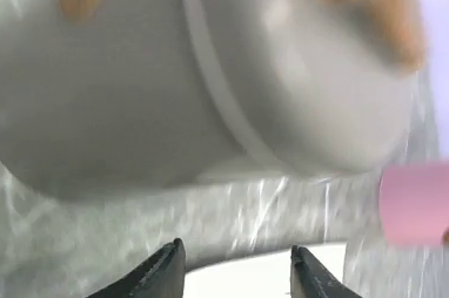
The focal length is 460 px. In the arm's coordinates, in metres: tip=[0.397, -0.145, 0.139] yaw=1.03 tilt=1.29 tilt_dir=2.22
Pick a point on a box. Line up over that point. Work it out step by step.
Box: pixel (175, 69)
Spot straight below the gripper: (46, 268)
Error right in the picture ≈ -0.033 m (measured parallel to the ground, though from here the point appears right of the landing spot)
Error up in the picture ≈ 0.050 m
Picture right, in the arm's axes = (cos(yaw), sin(yaw)) = (cos(1.03), sin(1.03)) = (0.515, 0.857)
Picture up, in the arm's axes = (-sin(yaw), cos(yaw)) = (-0.857, 0.515)
Move = error right × picture right + error up × picture up = -0.033 × (0.515, 0.857) + 0.050 × (-0.857, 0.515) = (-0.060, -0.003) m
Target = tip + move = (0.397, -0.145) + (-0.060, -0.003) = (0.337, -0.148) m
Distance to move = √((-0.060)² + (-0.003)²) = 0.060 m
Lined up before the move (within 0.02 m)? 0.060 ≥ 0.02, so no
